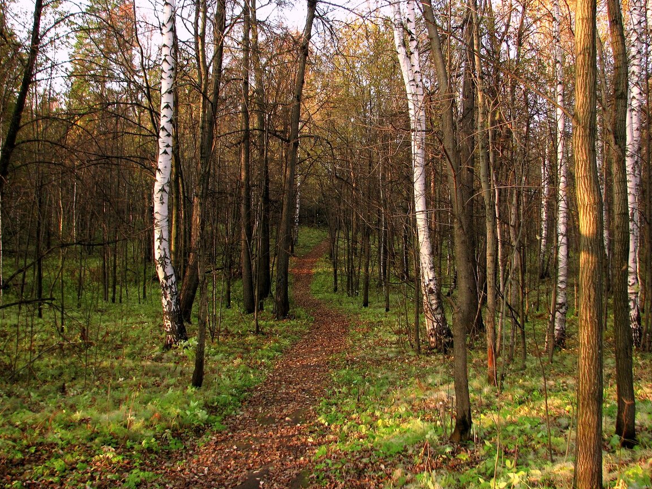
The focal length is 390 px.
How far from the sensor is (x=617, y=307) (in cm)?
388

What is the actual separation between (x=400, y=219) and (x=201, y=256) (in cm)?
470

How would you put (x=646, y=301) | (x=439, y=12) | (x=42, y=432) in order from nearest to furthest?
(x=42, y=432) < (x=439, y=12) < (x=646, y=301)

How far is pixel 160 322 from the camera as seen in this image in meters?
11.6

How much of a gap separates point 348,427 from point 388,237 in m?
8.87

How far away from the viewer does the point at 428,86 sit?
40.8ft

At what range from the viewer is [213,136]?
8.31m

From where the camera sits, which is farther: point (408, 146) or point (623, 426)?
point (408, 146)

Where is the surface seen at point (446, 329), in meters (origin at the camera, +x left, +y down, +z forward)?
(-2.86, 2.01, 9.20)

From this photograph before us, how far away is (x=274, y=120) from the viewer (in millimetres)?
14546

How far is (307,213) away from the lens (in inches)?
1844

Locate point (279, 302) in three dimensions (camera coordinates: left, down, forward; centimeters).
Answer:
(171, 214, 1434)

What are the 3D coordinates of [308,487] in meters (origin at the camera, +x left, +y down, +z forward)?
(0.18, 2.64, 4.27)

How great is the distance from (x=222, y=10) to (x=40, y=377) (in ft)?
28.8

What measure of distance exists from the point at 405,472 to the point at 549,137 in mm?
8536

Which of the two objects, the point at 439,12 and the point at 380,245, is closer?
the point at 439,12

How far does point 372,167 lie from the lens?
607 inches

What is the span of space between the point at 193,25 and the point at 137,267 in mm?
16067

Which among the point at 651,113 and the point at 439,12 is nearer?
the point at 439,12

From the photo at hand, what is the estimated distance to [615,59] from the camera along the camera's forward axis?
3896 mm

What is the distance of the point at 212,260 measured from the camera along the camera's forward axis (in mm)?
11019

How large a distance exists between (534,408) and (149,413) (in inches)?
214

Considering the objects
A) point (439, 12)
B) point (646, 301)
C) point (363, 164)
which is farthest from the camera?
point (363, 164)
